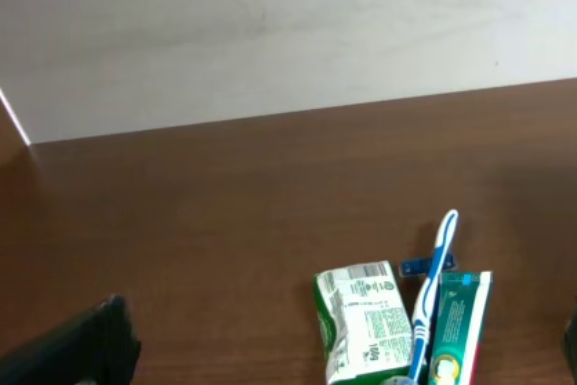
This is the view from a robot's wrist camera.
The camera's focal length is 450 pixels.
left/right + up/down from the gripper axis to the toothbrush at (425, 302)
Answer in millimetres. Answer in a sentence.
The alignment correction needed for the toothbrush at (425, 302) in the gripper's own frame is 45 mm to the right and 131 mm down.

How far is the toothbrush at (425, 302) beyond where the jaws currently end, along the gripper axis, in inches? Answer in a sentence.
Ignoring sideways offset, the toothbrush at (425, 302) is ahead of the fingertips along the gripper's axis by 5.5 in.

